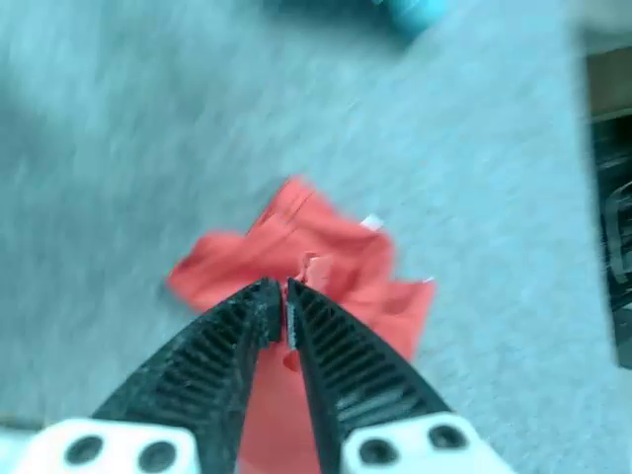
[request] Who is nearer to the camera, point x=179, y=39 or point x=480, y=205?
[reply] point x=179, y=39
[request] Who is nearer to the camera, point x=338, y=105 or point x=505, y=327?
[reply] point x=338, y=105
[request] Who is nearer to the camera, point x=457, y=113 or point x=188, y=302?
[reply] point x=188, y=302
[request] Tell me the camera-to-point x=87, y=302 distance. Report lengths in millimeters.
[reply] 277 mm
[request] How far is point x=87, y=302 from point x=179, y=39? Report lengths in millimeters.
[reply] 178 mm
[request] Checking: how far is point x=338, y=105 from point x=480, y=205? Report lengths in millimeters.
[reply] 161 mm
